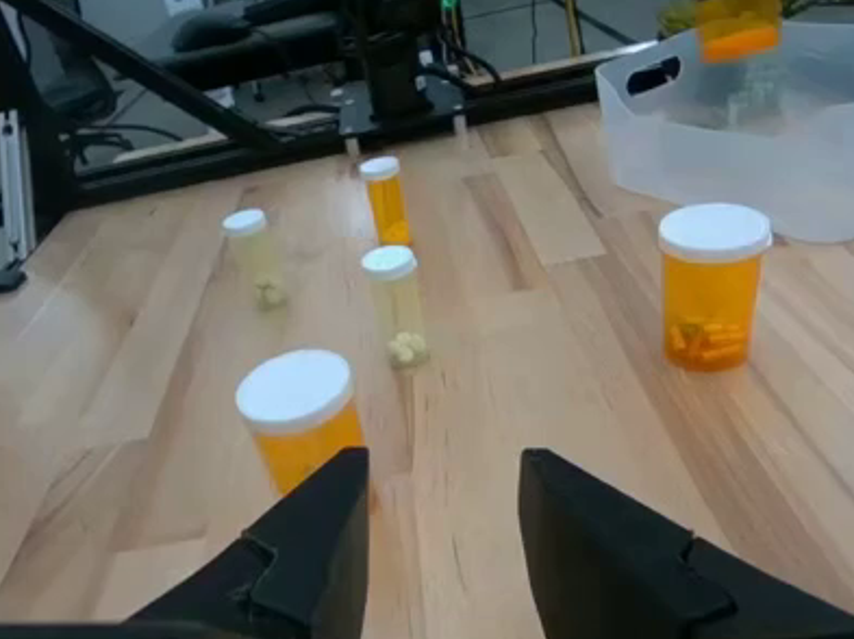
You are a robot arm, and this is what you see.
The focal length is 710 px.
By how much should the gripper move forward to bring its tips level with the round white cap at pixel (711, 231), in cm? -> 20.9 centimetres.
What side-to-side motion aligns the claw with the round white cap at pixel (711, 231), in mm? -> 129 millimetres right.
